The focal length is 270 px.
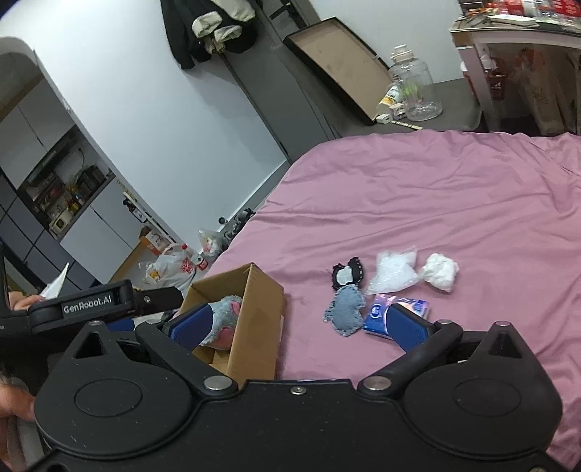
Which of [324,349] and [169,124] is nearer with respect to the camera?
[324,349]

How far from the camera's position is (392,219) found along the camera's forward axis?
0.44 m

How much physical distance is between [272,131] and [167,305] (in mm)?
1719

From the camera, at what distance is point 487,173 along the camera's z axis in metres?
0.38

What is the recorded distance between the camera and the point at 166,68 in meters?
1.17

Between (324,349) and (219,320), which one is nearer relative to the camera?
(324,349)

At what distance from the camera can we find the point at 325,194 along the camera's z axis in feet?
1.93

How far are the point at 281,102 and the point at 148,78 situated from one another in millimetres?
800

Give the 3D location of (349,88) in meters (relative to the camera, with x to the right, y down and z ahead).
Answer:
(0.164, -0.499, 0.784)

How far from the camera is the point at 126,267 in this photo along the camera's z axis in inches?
87.32

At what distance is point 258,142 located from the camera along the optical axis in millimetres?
1694

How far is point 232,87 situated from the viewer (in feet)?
4.87

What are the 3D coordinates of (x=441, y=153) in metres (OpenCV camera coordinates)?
(0.287, -0.176, 0.476)

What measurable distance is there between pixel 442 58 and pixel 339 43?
399 millimetres

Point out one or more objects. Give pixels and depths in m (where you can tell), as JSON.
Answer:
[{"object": "blue tissue pack", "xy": [378, 312], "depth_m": 0.312}, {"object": "plush", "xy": [225, 316], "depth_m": 0.400}, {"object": "white wad", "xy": [439, 272], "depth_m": 0.289}, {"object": "clear plastic bag", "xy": [394, 271]}, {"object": "box", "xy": [261, 312], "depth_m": 0.365}]

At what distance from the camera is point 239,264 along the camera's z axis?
58.3cm

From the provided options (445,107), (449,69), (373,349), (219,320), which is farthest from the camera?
(449,69)

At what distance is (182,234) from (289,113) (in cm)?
95.1
